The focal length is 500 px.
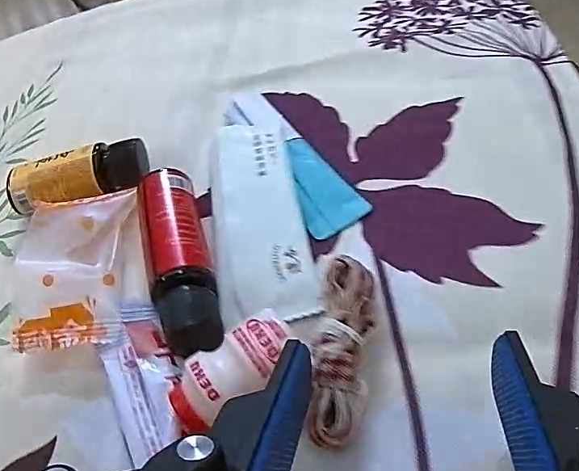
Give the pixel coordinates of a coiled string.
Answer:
(342,358)

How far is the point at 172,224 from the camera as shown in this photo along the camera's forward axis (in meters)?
0.170

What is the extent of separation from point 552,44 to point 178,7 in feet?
0.873

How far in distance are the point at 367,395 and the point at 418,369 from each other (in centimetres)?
1.7

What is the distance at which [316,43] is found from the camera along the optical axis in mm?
265

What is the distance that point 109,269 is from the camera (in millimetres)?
173

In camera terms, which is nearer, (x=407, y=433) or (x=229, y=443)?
(x=229, y=443)

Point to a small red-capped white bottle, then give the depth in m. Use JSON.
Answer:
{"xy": [233, 366], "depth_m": 0.128}

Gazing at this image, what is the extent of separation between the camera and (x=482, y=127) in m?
0.193

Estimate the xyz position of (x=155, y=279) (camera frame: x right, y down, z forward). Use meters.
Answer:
(-0.044, 0.014, 0.157)

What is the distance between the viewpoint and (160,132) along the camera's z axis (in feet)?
0.797

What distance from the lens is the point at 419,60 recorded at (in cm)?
23.3

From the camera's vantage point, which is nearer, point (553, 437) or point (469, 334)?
point (553, 437)

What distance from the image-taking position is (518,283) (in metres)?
0.143

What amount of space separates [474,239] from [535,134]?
0.063 m

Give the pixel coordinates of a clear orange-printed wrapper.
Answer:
(72, 273)

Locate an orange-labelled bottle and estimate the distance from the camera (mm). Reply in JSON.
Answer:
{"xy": [76, 174], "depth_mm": 207}

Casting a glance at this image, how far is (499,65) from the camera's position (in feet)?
0.713

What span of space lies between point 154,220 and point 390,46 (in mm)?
155

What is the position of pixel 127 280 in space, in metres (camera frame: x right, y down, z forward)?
(-0.063, 0.017, 0.183)

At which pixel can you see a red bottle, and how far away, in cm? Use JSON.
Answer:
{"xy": [177, 249], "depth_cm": 16.2}

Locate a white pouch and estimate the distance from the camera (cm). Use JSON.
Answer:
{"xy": [266, 220], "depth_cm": 17.4}

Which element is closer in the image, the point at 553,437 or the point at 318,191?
the point at 553,437
